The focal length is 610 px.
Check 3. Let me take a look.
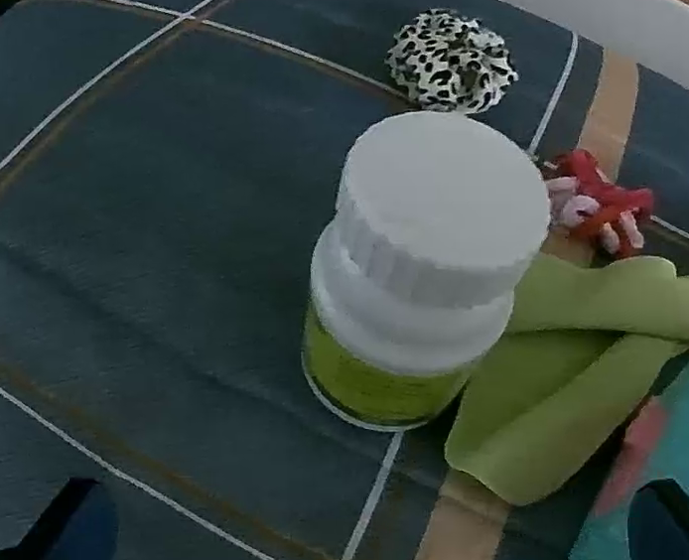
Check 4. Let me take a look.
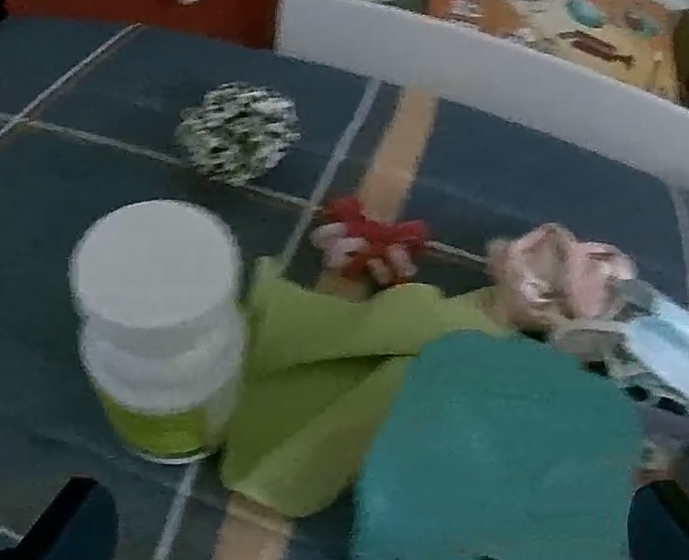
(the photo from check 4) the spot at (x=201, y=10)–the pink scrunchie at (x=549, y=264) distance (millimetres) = 368
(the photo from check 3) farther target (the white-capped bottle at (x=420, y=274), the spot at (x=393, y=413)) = spot at (x=393, y=413)
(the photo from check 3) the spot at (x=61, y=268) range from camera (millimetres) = 222
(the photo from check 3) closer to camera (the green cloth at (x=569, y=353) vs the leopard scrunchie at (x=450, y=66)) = green cloth
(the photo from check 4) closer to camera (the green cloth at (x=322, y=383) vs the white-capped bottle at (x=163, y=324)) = white-capped bottle
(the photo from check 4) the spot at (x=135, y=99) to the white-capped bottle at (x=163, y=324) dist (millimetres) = 261
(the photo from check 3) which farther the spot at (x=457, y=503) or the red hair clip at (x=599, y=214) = red hair clip at (x=599, y=214)
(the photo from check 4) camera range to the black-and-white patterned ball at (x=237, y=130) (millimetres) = 316
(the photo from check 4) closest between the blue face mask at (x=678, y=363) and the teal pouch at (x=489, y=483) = teal pouch
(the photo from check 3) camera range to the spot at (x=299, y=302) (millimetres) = 229
